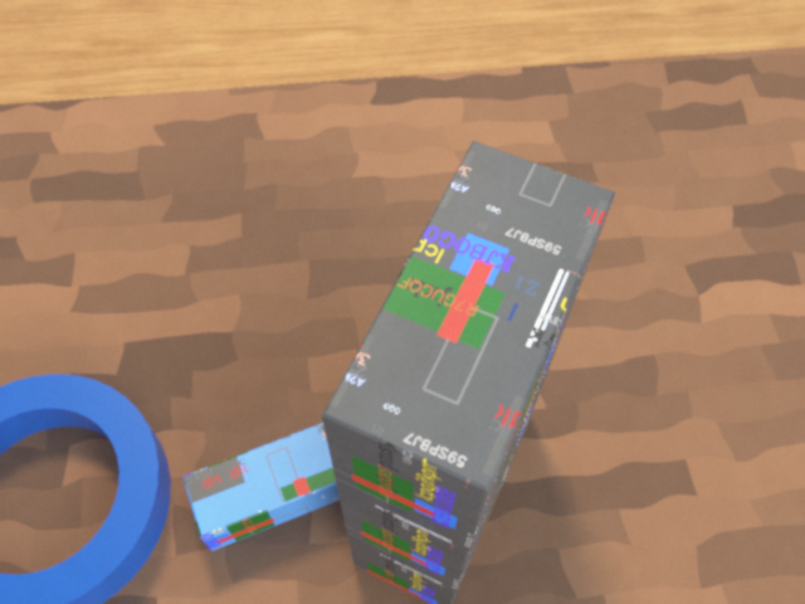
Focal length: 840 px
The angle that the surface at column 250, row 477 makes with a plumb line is 90 deg.
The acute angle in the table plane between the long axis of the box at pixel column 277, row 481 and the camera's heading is 67 deg.
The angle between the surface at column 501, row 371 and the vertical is 90 deg.
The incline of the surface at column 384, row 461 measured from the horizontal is 90 deg.
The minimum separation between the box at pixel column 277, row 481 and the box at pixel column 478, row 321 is 0.01 m.
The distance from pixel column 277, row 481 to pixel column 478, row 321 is 0.18 m.
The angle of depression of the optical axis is 61 deg.
